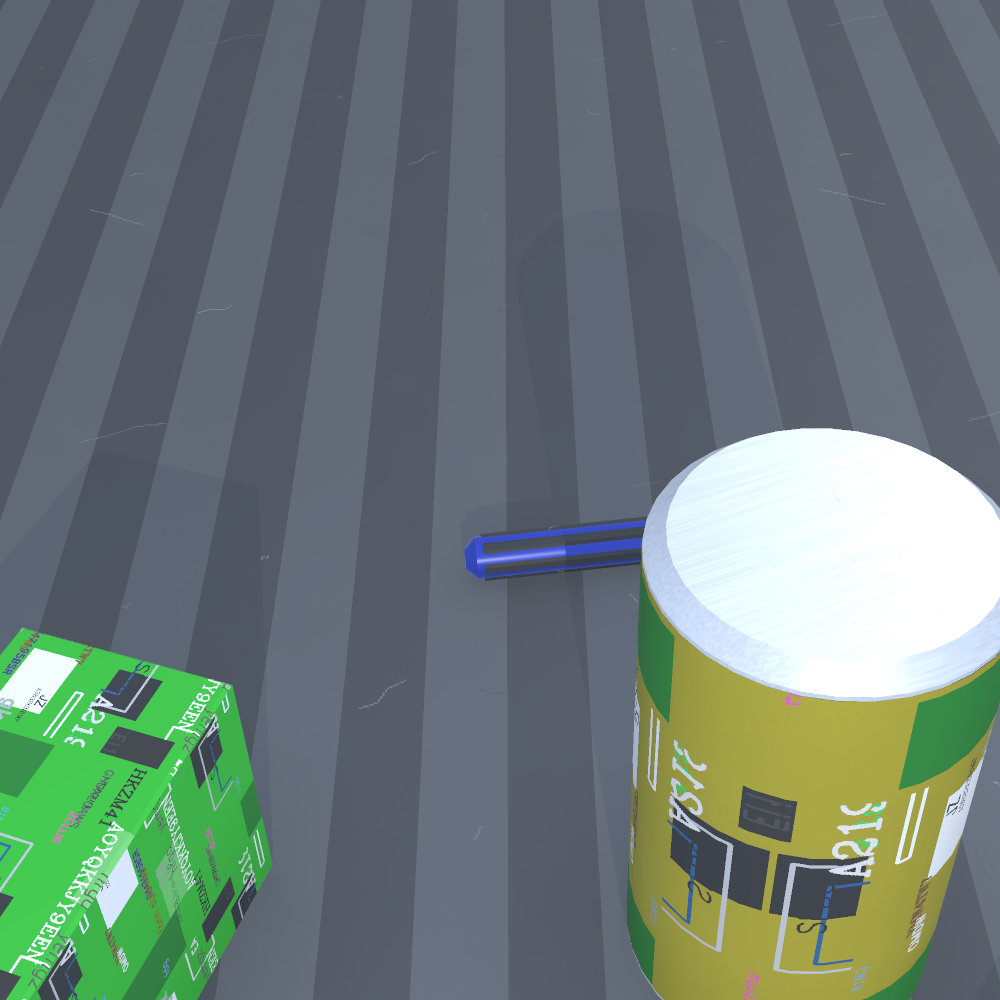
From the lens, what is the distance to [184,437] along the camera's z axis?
0.483 meters

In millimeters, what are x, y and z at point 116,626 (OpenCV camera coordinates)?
(-105, 35, 423)

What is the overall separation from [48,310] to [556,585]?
223 millimetres

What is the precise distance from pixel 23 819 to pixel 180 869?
0.117 ft

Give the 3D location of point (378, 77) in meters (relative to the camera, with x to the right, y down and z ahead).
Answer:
(-0.052, -0.181, 0.659)

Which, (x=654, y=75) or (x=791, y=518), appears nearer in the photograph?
(x=791, y=518)

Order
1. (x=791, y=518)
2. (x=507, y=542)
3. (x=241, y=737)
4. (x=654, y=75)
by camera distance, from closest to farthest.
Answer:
(x=791, y=518), (x=241, y=737), (x=507, y=542), (x=654, y=75)

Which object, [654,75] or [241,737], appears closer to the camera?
[241,737]

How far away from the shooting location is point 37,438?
19.08 inches

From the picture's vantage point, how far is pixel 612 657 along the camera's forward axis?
0.409 m

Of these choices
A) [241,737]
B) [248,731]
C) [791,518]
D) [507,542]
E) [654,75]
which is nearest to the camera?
[791,518]

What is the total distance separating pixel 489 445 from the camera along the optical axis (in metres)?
0.475

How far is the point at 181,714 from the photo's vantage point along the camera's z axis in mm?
313

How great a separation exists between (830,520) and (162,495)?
25.2 cm

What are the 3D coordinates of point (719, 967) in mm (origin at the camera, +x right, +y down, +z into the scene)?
(43, 93, 305)

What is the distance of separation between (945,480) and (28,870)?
18.2 centimetres

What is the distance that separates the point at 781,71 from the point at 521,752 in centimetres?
37.8

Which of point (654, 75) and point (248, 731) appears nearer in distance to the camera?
point (248, 731)

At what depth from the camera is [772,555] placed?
10.30 inches

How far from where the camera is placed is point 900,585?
0.255 m

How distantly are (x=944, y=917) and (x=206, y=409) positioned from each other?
0.893ft

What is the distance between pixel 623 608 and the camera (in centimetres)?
42.2

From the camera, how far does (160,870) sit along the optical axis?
12.05 inches
